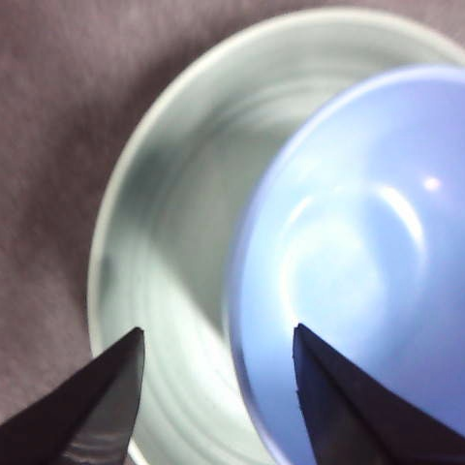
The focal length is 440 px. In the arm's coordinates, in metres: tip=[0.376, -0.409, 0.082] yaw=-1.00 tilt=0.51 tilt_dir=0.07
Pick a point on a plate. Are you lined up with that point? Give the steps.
Plate: pixel (185, 223)
Where the gripper would land: (192, 320)
Error right in the picture ≈ -0.004 m
Error up in the picture ≈ 0.037 m
Picture right, in the arm's axes = (cos(yaw), sin(yaw)) = (cos(-1.00), sin(-1.00)) = (0.540, -0.841)
Picture up, in the arm's axes = (-sin(yaw), cos(yaw)) = (0.841, 0.540)
Move = error right * picture right + error up * picture up = -0.004 * (0.540, -0.841) + 0.037 * (0.841, 0.540) = (0.029, 0.023) m
Goal = tip + move = (0.376, -0.409) + (0.029, 0.023) = (0.405, -0.386) m
Distance to move = sqrt(0.029^2 + 0.023^2) = 0.037 m
Lined up (within 0.02 m)? 0.037 >= 0.02, so no
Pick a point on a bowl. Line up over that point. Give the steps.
Bowl: pixel (387, 263)
Where the gripper would land: (192, 320)
Error right in the picture ≈ 0.082 m
Error up in the picture ≈ 0.021 m
Picture right, in the arm's axes = (cos(yaw), sin(yaw)) = (cos(-1.00), sin(-1.00)) = (0.540, -0.841)
Picture up, in the arm's axes = (-sin(yaw), cos(yaw)) = (0.841, 0.540)
Move = error right * picture right + error up * picture up = 0.082 * (0.540, -0.841) + 0.021 * (0.841, 0.540) = (0.062, -0.058) m
Goal = tip + move = (0.376, -0.409) + (0.062, -0.058) = (0.438, -0.467) m
Distance to move = sqrt(0.062^2 + (-0.058)^2) = 0.085 m
Lined up before the move (within 0.02 m)? 0.085 >= 0.02, so no
